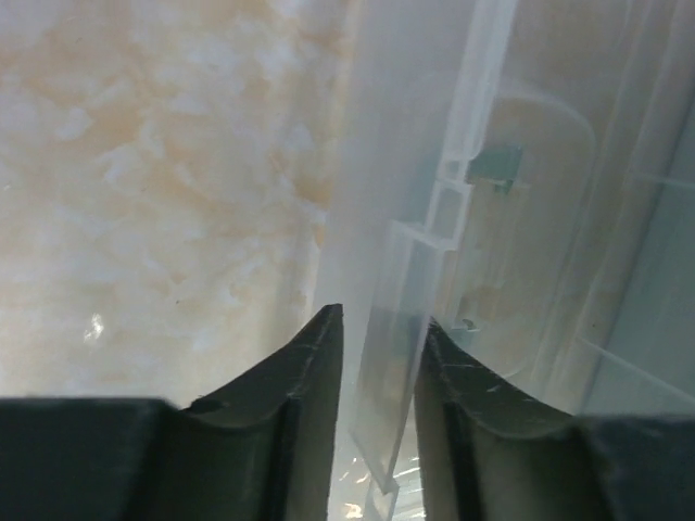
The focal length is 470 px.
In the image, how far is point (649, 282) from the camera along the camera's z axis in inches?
12.59

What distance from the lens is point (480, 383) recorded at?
0.280 ft

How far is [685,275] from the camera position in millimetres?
300

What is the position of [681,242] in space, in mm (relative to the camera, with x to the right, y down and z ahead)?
(226, -12, 302)

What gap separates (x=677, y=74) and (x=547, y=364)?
0.199 meters

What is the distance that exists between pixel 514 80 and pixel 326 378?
0.607 ft

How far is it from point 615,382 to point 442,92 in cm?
26.3

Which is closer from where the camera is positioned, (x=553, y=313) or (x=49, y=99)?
(x=49, y=99)

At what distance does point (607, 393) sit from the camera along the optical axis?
1.108ft

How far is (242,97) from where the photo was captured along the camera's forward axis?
17.7cm

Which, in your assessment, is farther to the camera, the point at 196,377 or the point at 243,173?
the point at 196,377

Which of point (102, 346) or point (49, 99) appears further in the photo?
point (102, 346)

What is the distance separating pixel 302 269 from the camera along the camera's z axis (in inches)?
8.31

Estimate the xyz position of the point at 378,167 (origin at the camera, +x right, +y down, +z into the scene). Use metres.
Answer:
(0.014, -0.041, 0.206)

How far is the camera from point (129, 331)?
189 mm

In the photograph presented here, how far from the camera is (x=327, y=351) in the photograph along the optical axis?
113 millimetres

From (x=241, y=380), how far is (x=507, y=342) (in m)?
0.231
